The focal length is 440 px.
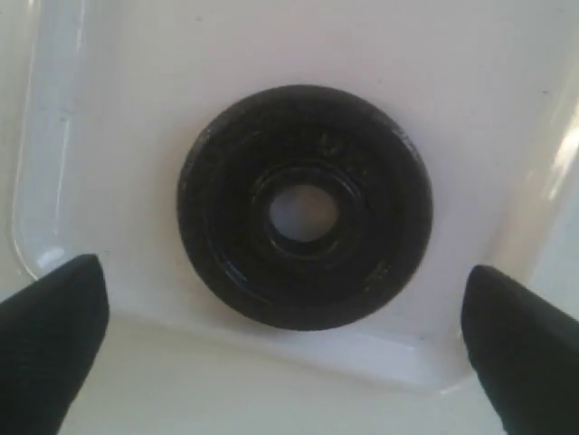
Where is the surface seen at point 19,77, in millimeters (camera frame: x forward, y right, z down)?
(165, -98, -44)

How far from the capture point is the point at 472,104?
0.558 feet

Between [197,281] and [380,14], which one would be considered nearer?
[380,14]

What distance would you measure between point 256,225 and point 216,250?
0.72 inches

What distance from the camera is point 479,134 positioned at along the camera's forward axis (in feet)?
0.56

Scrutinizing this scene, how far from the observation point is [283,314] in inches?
7.00

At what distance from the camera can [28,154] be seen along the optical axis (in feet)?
0.55

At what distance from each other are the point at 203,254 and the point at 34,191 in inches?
2.73

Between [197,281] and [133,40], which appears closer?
[133,40]

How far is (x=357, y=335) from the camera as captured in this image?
0.19 meters

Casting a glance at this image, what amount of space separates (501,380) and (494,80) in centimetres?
11.6

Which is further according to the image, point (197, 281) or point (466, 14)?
point (197, 281)

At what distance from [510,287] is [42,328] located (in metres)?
0.09

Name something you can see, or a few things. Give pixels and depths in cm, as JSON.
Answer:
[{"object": "tray", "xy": [137, 73], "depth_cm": 16.8}, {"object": "black plate", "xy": [304, 206], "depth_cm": 17.6}]

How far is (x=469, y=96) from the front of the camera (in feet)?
0.56

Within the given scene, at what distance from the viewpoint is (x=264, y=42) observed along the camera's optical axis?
0.17 m

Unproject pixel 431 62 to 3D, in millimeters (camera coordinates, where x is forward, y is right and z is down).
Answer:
(167, 53, -50)

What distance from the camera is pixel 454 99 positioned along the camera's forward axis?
0.17 m
